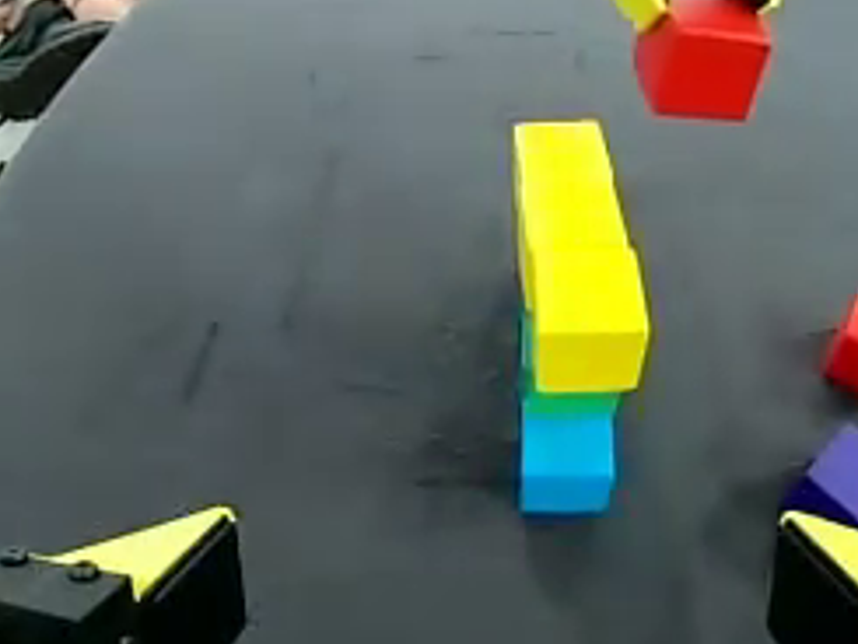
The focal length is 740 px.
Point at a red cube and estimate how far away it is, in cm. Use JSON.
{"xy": [698, 61], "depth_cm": 20.0}
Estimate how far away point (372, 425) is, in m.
0.275
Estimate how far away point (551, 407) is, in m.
0.238
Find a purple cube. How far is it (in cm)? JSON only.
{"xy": [856, 481], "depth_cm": 22.4}
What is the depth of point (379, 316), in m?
0.309
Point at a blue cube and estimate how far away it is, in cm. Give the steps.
Position in the image: (565, 456)
Edges: (520, 458), (614, 458)
Size in the image = 614 - 520 = 94 px
True size ≈ 3.1 cm
Depth = focal length * true size / size in the image = 740 * 3.1 / 94 = 24.4 cm
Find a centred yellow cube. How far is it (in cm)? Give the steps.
Position in the image: (590, 323)
Edges: (588, 251), (593, 394)
Size in the image = sqrt((593 - 588)^2 + (394 - 251)^2) = 143 px
True size ≈ 4.1 cm
Depth = focal length * true size / size in the image = 740 * 4.1 / 143 = 21.2 cm
